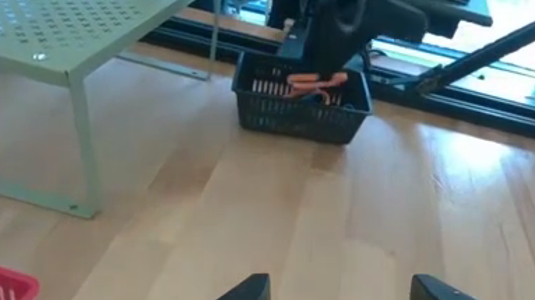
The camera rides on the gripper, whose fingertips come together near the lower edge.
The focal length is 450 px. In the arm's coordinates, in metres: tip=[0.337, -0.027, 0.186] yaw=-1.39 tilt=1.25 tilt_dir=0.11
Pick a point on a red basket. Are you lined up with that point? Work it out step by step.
Red basket: pixel (9, 289)
Going straight down, the gripper lands: below the image
Error right in the image ≈ -0.150 m
Error up in the image ≈ 0.102 m
Image right, in the arm's axes = (cos(yaw), sin(yaw)) = (cos(-1.39), sin(-1.39)) = (0.180, -0.984)
Image up, in the arm's axes = (-sin(yaw), cos(yaw)) = (0.984, 0.180)
Move = error right · image right + error up · image up = -0.150 · (0.180, -0.984) + 0.102 · (0.984, 0.180) = (0.073, 0.166) m
Goal = tip + move = (0.337, -0.027) + (0.073, 0.166) = (0.410, 0.139) m
Length of the move = √(0.073² + 0.166²) = 0.181 m
Lined up (within 0.02 m)? 0.181 ≥ 0.02, so no
